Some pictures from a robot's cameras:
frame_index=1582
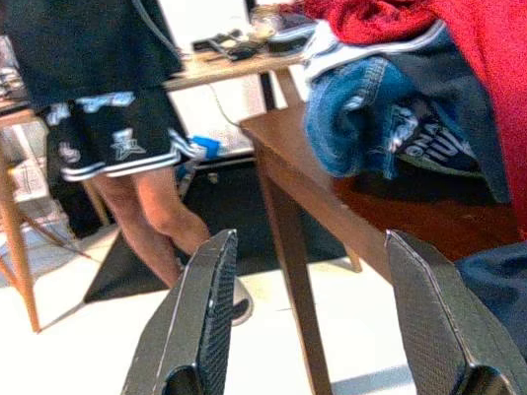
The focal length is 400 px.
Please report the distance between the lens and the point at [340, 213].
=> 34.4 cm
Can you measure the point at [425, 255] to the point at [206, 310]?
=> 5.1 cm
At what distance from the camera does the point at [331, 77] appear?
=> 29.2 cm
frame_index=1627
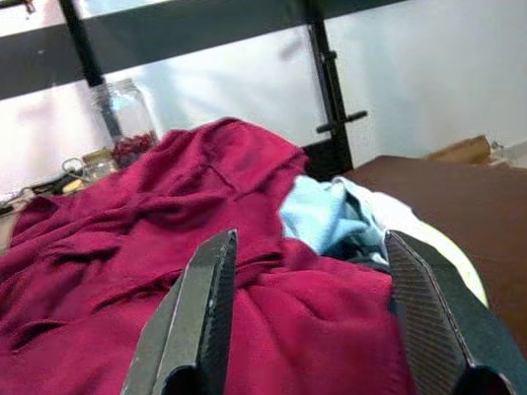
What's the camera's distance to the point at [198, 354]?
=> 7.0 cm
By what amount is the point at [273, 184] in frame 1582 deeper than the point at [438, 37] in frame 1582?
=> 37.8 cm
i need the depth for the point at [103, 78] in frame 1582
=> 88.3 cm
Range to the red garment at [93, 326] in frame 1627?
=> 16.6 cm
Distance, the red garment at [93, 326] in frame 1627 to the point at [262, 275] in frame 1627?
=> 7.1 cm
